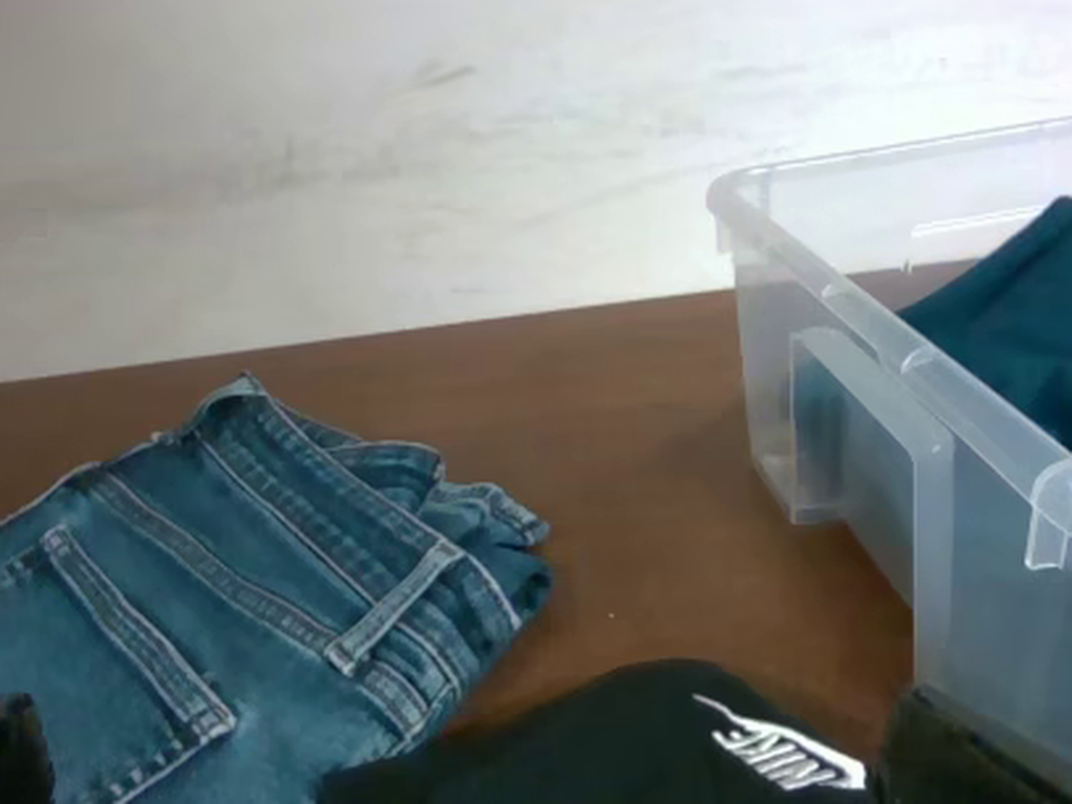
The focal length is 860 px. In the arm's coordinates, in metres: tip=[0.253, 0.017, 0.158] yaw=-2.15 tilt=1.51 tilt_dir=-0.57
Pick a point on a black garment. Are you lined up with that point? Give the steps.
Black garment: at (607, 802)
Spot straight below the gripper: below the picture
Gap right in the picture ≈ 0.019 m
Gap up in the picture ≈ 0.081 m
Picture right, in the arm's axes = (cos(yaw), sin(yaw)) = (cos(-2.15), sin(-2.15)) = (-0.547, -0.837)
Picture up, in the arm's axes = (-sin(yaw), cos(yaw)) = (0.837, -0.547)
Move = gap right · picture right + gap up · picture up = 0.019 · (-0.547, -0.837) + 0.081 · (0.837, -0.547) = (0.057, -0.060) m
Goal = tip + move = (0.253, 0.017) + (0.057, -0.060) = (0.310, -0.043) m
Distance to move = √(0.057² + (-0.060)²) = 0.083 m
Lined up (within 0.02 m)? 0.083 ≥ 0.02, so no
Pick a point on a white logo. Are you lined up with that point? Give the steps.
White logo: at (799, 763)
Spot straight below the gripper: below the picture
Gap right in the picture ≈ 0.069 m
Gap up in the picture ≈ 0.082 m
Picture right, in the arm's axes = (cos(yaw), sin(yaw)) = (cos(-2.15), sin(-2.15)) = (-0.547, -0.837)
Picture up, in the arm's axes = (-sin(yaw), cos(yaw)) = (0.837, -0.547)
Move = gap right · picture right + gap up · picture up = 0.069 · (-0.547, -0.837) + 0.082 · (0.837, -0.547) = (0.031, -0.103) m
Goal = tip + move = (0.253, 0.017) + (0.031, -0.103) = (0.284, -0.086) m
Distance to move = √(0.031² + (-0.103)²) = 0.108 m
Lined up (within 0.02 m)? 0.108 ≥ 0.02, so no
